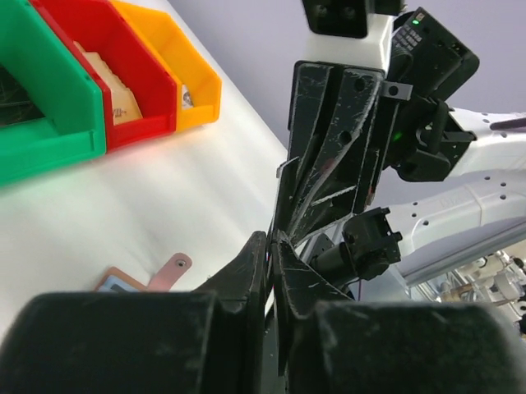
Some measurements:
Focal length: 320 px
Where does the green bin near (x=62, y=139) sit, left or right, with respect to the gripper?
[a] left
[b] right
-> a
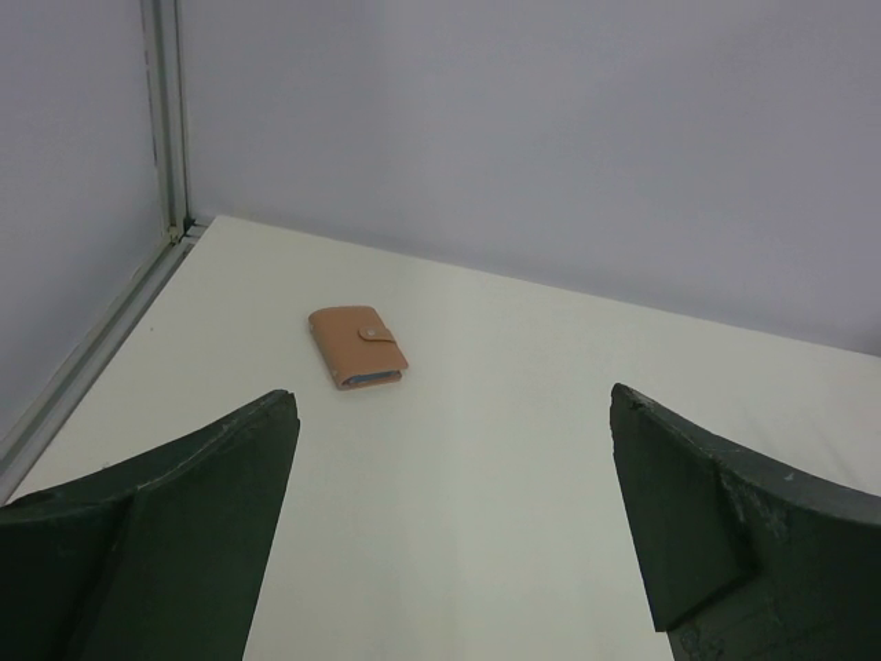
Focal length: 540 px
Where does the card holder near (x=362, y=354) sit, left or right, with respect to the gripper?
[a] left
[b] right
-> a
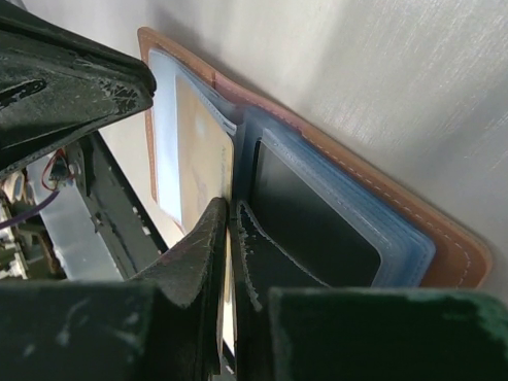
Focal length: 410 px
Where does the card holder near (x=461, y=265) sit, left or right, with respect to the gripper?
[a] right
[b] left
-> a
